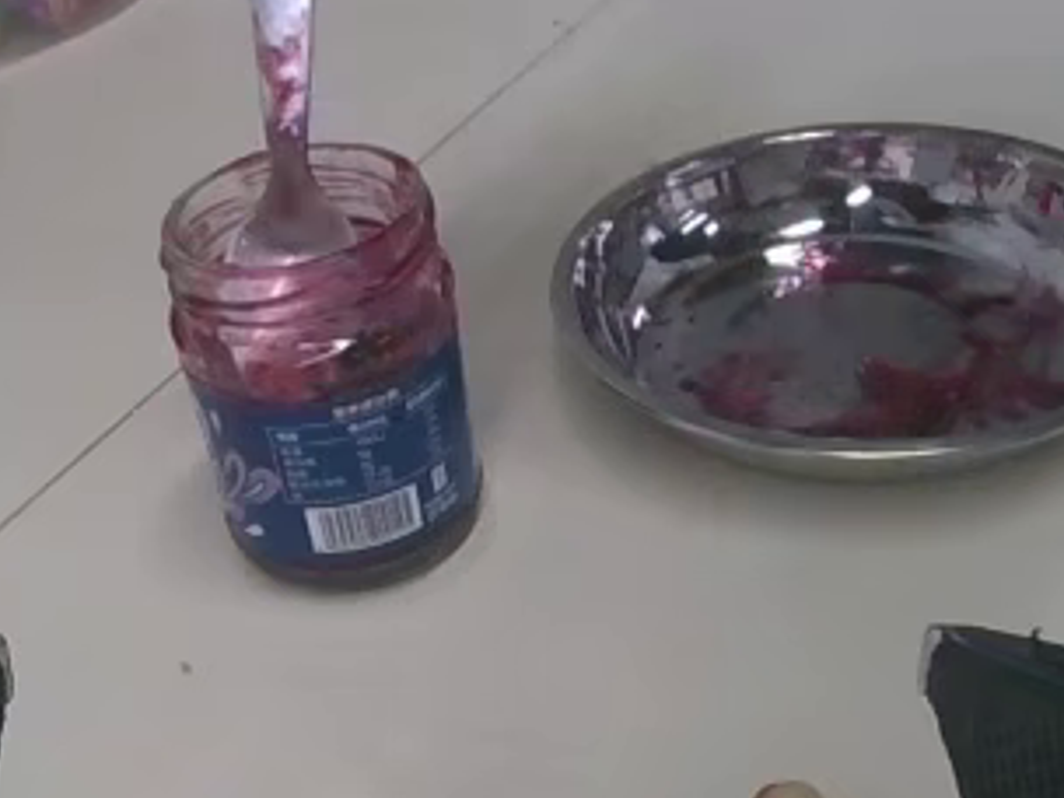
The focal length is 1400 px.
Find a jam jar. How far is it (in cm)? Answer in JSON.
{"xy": [323, 365], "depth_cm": 26.5}
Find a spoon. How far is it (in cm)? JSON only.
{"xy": [299, 225], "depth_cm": 26.2}
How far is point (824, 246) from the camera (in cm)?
36.0
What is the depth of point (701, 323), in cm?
35.0
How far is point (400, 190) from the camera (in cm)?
26.8
